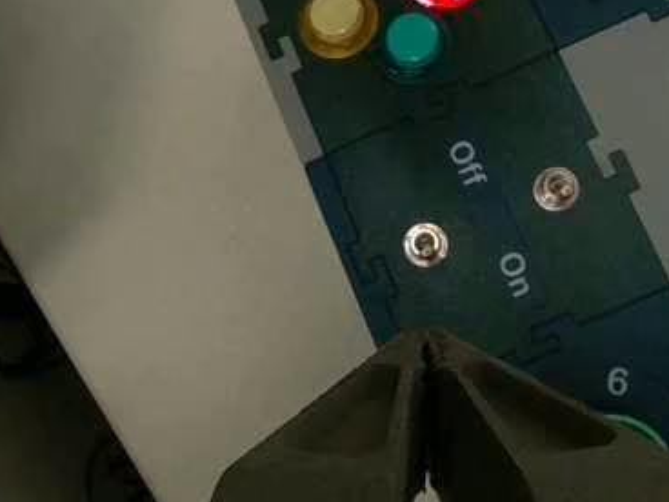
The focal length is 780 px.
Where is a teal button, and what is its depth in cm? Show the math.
Location: (415, 35)
Edges: (414, 13), (414, 71)
Apparent size = 71 - 13 = 58 px
True size: about 2.3 cm
Distance = focal length * true size / apparent size = 780 * 2.3 / 58 = 30.9 cm
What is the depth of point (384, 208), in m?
0.301
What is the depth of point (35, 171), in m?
0.420
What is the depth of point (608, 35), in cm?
29.7
